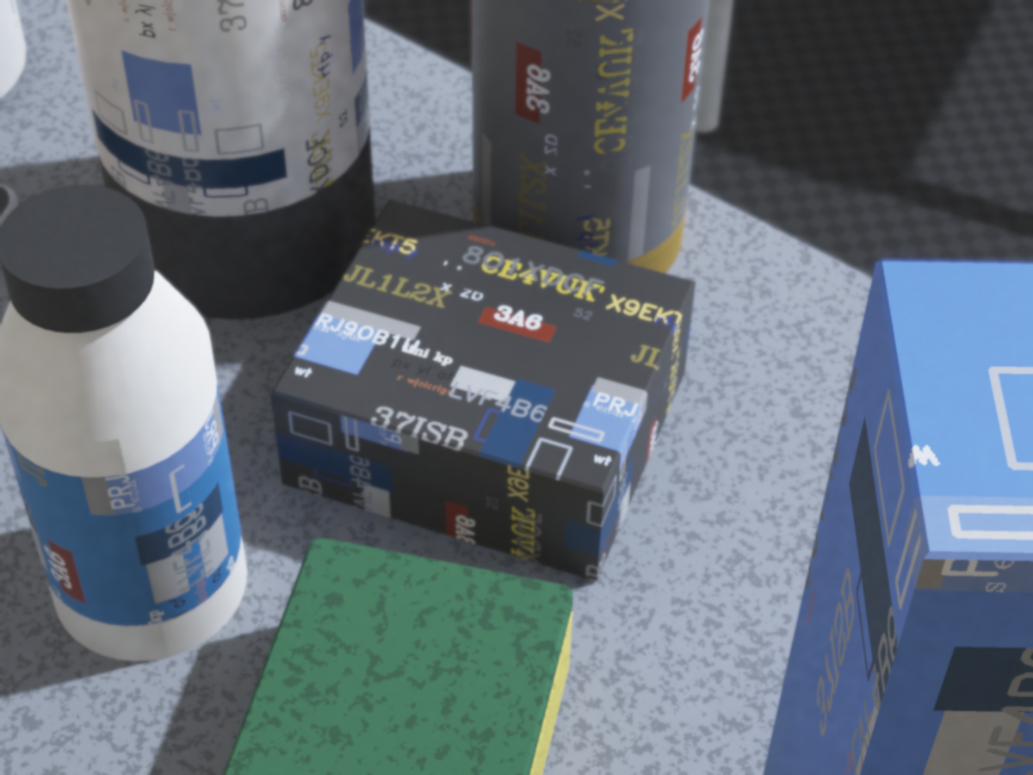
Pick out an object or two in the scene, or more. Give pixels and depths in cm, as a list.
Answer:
- box (485, 387): 46.4 cm

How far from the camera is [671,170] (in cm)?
51.1

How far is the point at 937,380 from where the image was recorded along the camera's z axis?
11.10 inches

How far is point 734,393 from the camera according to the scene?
0.514 m

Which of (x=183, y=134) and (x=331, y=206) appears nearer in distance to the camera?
(x=183, y=134)

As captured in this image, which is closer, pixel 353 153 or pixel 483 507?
pixel 483 507

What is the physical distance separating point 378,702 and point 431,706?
0.46 inches

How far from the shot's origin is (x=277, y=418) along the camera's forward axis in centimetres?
46.9

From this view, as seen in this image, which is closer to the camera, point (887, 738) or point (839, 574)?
point (887, 738)

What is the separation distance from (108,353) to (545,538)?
0.421 feet

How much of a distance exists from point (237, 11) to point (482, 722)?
0.178 meters

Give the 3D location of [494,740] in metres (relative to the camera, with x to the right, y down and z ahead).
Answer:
(-0.005, 0.076, 0.405)

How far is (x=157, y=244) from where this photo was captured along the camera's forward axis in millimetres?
514

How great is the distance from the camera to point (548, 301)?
484 millimetres

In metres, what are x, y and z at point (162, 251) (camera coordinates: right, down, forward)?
(-0.097, -0.037, 0.515)

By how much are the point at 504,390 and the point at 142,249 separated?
0.115m

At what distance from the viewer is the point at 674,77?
19.05 inches

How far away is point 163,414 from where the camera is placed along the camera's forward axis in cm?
39.6
